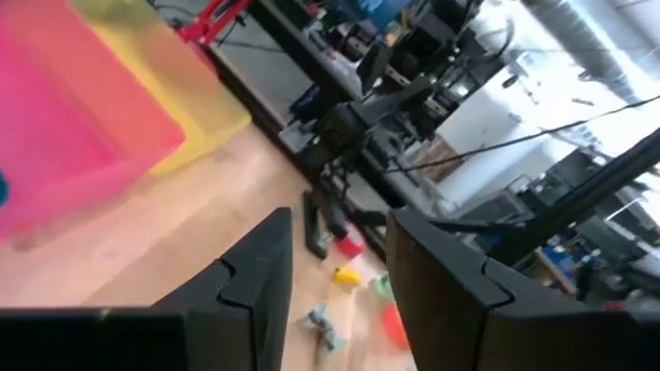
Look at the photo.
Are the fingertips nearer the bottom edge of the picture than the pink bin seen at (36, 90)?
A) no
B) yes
B

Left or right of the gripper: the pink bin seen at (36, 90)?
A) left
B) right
A

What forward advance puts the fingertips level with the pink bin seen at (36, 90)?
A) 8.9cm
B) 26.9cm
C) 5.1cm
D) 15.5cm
B

